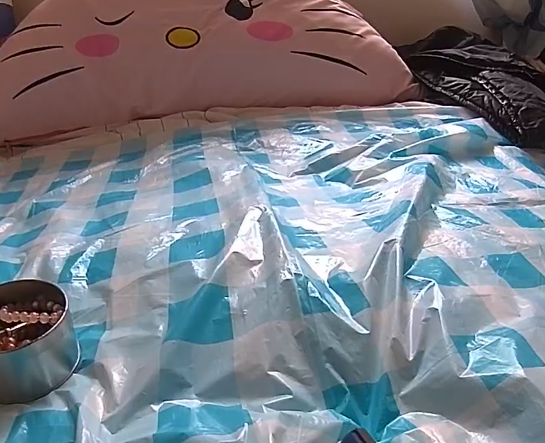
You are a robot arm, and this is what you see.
Input: Not the pixel distance, the real one: how far is the spot at pixel [366, 5] from the spot at pixel [521, 412]?
Output: Around 122.7 centimetres.
Input: does the spot at pixel [28, 216] sit closer to the lens than the spot at pixel [500, 388] does
Output: No.
Input: Depth to the spot at pixel [366, 5], please.
Output: Around 115.6 centimetres.
